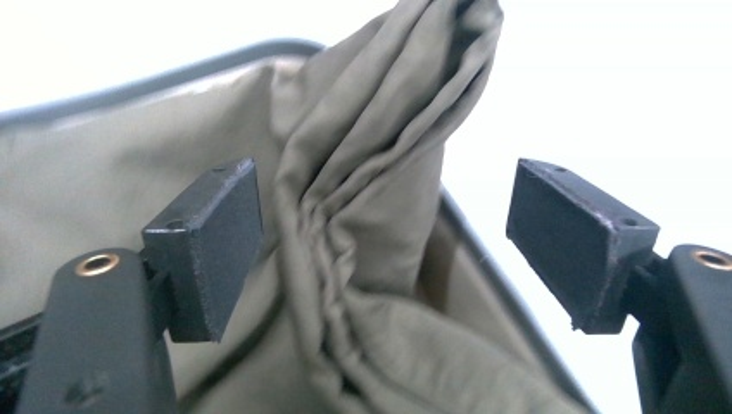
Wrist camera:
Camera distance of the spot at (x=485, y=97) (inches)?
11.7 in or so.

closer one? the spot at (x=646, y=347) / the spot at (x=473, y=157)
Closer: the spot at (x=646, y=347)

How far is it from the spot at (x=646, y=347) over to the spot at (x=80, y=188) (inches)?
I'd say 9.9 in.

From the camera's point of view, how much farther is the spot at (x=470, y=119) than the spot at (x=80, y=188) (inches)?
3.2 in, approximately.

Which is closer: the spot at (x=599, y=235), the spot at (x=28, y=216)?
The nearer one is the spot at (x=599, y=235).

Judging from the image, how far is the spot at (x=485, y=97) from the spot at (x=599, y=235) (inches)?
Roughly 9.6 in in a straight line.

